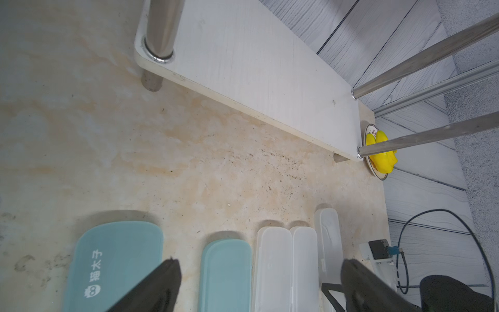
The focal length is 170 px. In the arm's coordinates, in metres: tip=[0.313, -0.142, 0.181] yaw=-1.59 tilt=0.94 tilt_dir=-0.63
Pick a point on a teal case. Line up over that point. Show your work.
Teal case: at (116, 259)
Going straight down, the gripper lands at: (175, 235)
Gap right in the image ≈ -0.058 m
Gap up in the image ≈ -0.016 m
Image right, in the arm's axes = (cos(yaw), sin(yaw)) = (cos(-1.59), sin(-1.59)) = (-0.019, -1.000)
Image up, in the arm's axes = (-sin(yaw), cos(yaw)) = (1.000, -0.019)
Move = gap right * image right + gap up * image up = -0.058 * (-0.019, -1.000) + (-0.016) * (1.000, -0.019) = (-0.015, 0.058) m
Target = tip + move = (0.313, -0.142) + (-0.015, 0.058) = (0.298, -0.084) m
Length of the move = sqrt((-0.015)^2 + 0.058^2) = 0.060 m
Lined up to begin with (within 0.02 m)? 0.060 >= 0.02, so no
